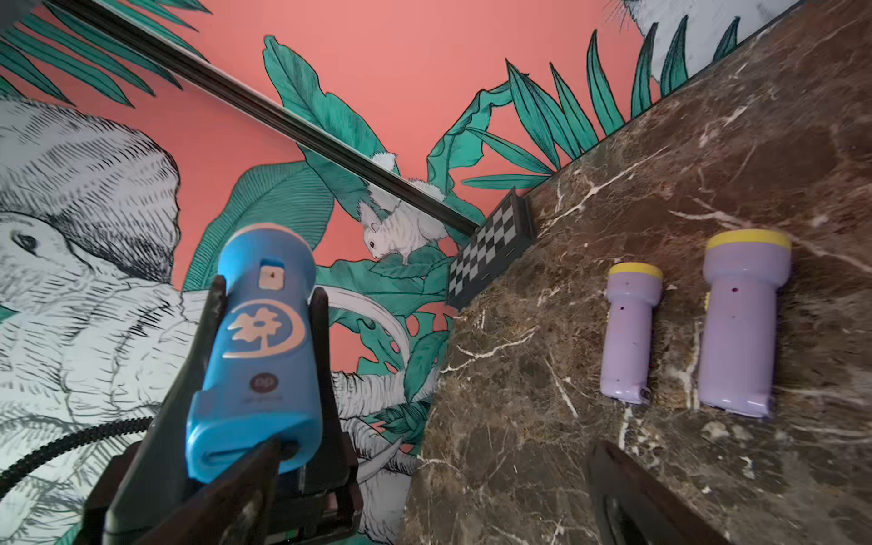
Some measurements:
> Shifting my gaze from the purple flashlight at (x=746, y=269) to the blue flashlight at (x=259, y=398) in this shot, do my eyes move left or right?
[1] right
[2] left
[2] left
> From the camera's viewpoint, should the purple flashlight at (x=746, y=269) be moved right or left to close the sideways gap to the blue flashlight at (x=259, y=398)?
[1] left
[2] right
[1] left
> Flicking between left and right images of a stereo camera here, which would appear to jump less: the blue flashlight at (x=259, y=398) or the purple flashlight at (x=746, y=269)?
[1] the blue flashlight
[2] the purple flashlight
[2] the purple flashlight
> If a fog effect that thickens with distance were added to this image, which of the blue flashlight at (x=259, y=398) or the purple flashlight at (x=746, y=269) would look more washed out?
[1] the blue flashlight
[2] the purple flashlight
[2] the purple flashlight
